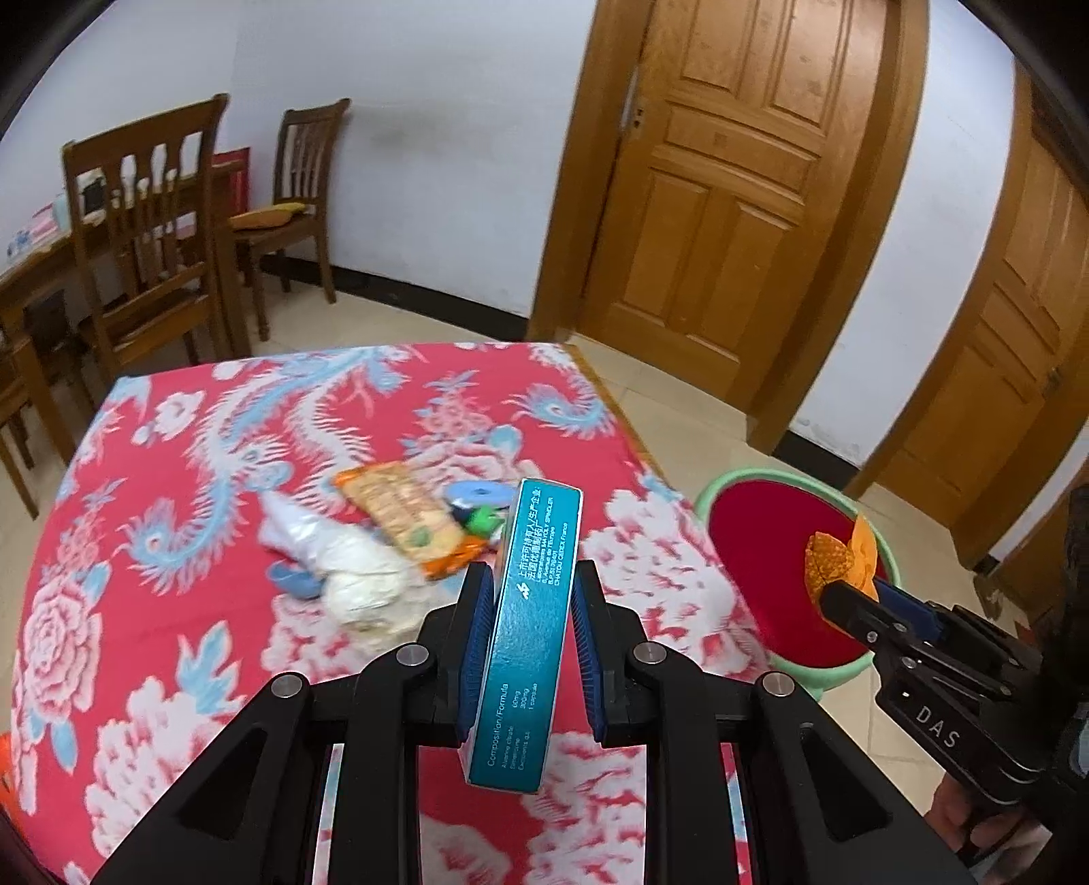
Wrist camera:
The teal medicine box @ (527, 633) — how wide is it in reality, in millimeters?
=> 17 millimeters
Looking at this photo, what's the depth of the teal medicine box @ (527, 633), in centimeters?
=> 9.9 centimeters
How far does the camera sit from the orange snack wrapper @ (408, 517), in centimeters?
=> 24.3 centimeters
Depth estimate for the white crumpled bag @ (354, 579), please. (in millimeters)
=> 167 millimeters
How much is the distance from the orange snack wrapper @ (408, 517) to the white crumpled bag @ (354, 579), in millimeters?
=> 79 millimeters
